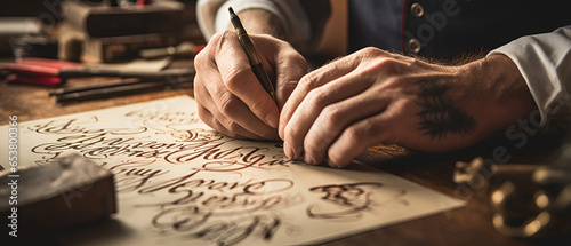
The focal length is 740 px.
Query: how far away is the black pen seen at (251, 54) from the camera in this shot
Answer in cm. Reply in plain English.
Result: The depth of the black pen seen at (251, 54) is 58.9 cm.
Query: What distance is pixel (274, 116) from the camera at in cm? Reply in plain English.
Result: In camera coordinates, pixel (274, 116) has a depth of 57.5 cm.
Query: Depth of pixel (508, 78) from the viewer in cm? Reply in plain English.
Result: Looking through the camera, pixel (508, 78) is about 55.1 cm away.
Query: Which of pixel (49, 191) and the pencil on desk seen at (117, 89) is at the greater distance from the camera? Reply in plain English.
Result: As for pixel (49, 191) and the pencil on desk seen at (117, 89), the farther away is the pencil on desk seen at (117, 89).
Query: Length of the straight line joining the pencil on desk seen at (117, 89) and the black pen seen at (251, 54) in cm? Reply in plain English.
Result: The 3D distance between the pencil on desk seen at (117, 89) and the black pen seen at (251, 54) comes to 26.0 cm.
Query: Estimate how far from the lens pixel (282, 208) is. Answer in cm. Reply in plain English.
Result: The estimated depth of pixel (282, 208) from the camera is 47.2 cm.
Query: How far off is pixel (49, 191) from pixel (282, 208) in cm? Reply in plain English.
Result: distance from pixel (282, 208) to pixel (49, 191) is roughly 14.4 cm
